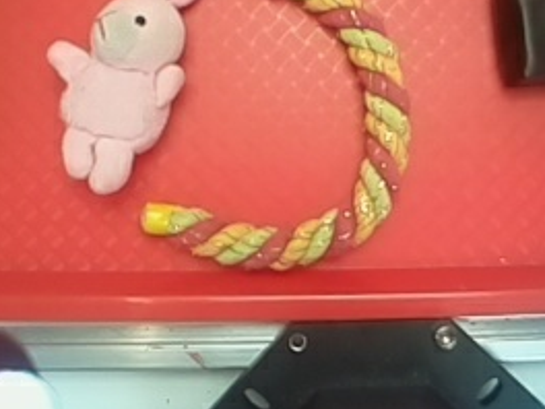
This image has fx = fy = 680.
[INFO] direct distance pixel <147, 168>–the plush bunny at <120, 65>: 49 mm
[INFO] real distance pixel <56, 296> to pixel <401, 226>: 143 mm
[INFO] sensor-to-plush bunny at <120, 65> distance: 259 mm
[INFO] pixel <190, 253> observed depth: 290 mm
